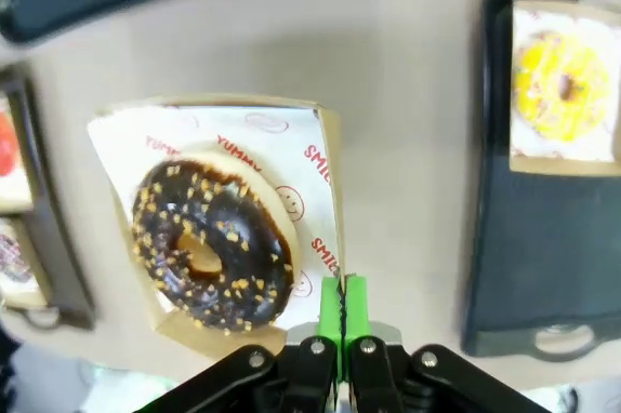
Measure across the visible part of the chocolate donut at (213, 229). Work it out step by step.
Real size: about 8.9 cm
Edges: (149, 172), (284, 307)
Size in pixels = sqrt((284 - 149)^2 + (307 - 172)^2) = 191 px
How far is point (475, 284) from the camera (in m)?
0.392
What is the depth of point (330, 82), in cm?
34.0
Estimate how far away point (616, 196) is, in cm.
34.6
